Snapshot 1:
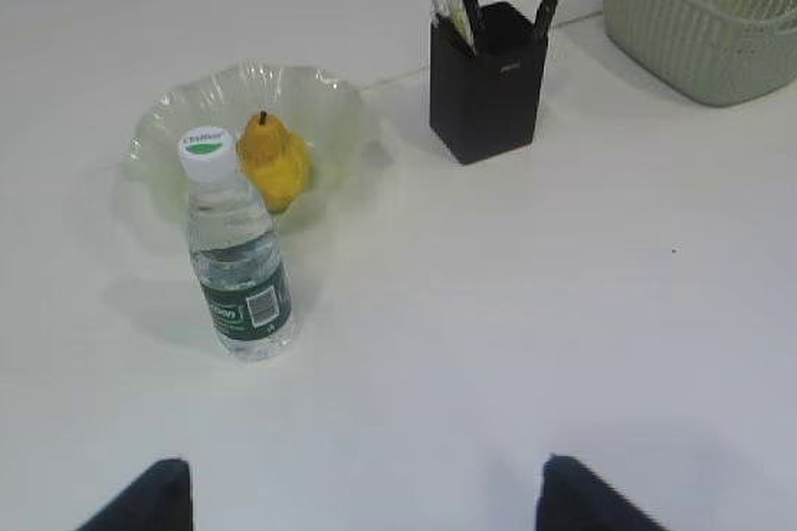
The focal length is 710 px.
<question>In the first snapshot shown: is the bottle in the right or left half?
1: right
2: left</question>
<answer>2: left</answer>
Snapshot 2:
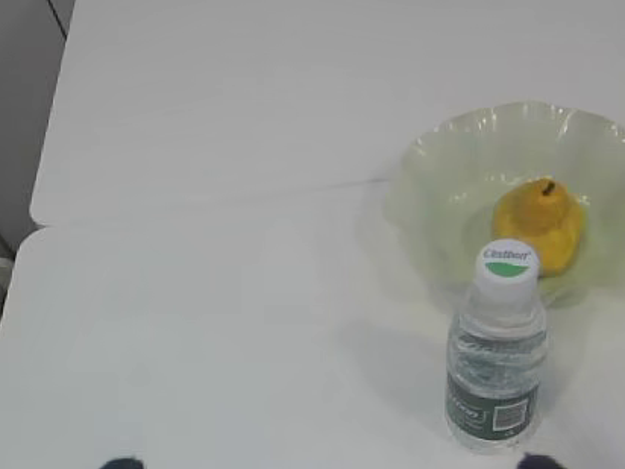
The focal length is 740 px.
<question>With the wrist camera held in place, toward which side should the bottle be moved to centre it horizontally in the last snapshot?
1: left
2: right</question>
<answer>1: left</answer>
